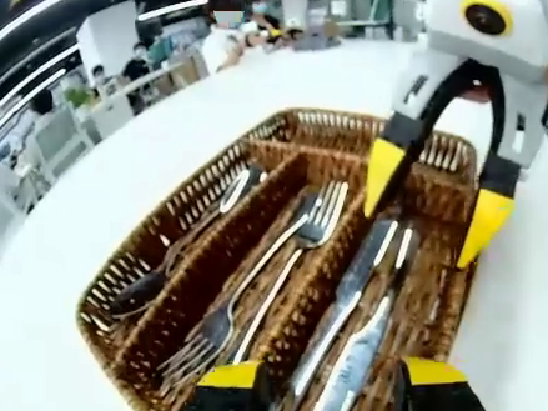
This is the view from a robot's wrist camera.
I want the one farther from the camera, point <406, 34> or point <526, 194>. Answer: Point <406, 34>
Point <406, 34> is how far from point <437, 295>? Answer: Approximately 204.3 cm
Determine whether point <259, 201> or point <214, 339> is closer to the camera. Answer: Point <214, 339>
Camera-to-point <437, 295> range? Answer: Approximately 15.7 cm
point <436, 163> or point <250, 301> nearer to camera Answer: Point <250, 301>
